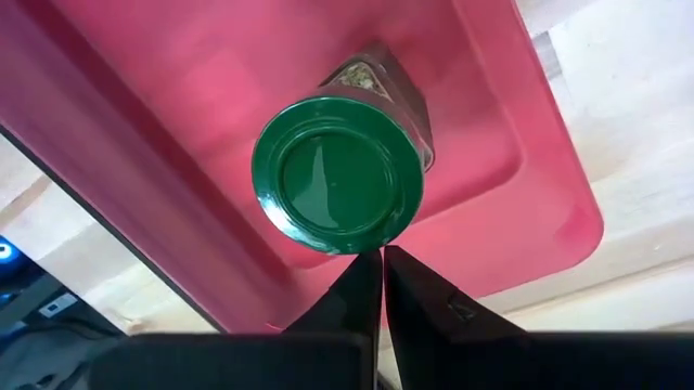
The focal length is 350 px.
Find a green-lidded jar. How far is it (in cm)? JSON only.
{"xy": [343, 153], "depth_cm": 8.7}
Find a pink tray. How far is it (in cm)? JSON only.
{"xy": [215, 61], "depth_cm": 18.4}
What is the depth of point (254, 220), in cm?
23.2
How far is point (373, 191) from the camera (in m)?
0.09
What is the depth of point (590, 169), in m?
0.19
